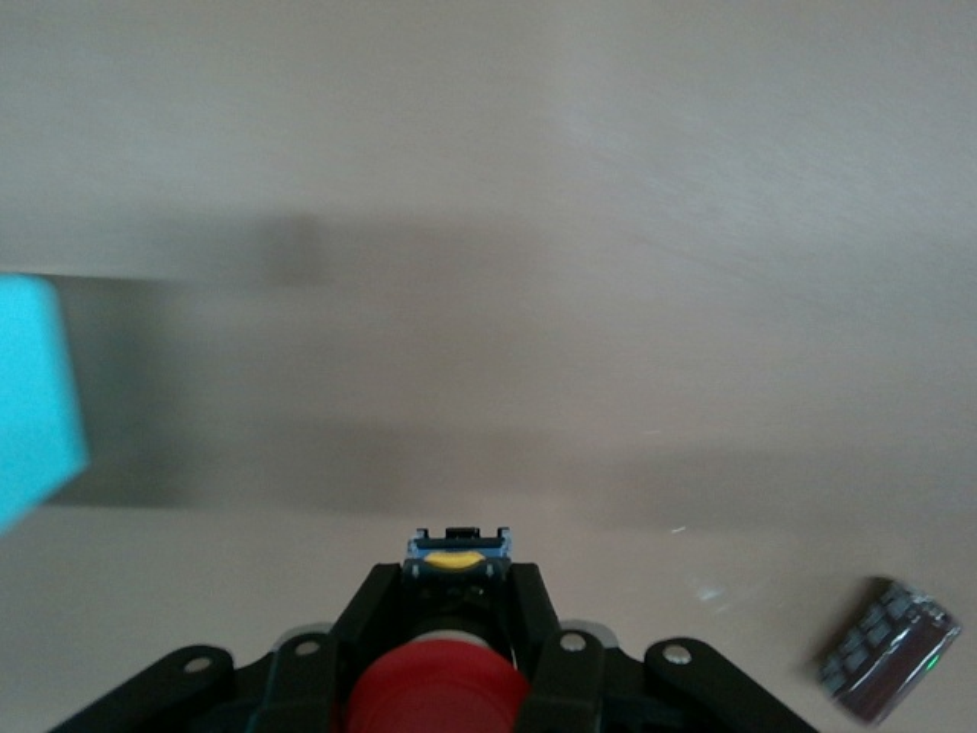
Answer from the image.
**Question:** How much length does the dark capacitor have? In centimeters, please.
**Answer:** 6.4cm

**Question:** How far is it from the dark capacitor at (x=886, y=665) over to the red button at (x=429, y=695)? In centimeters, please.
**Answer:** 26.0cm

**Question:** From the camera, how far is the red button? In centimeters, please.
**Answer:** 10.7cm

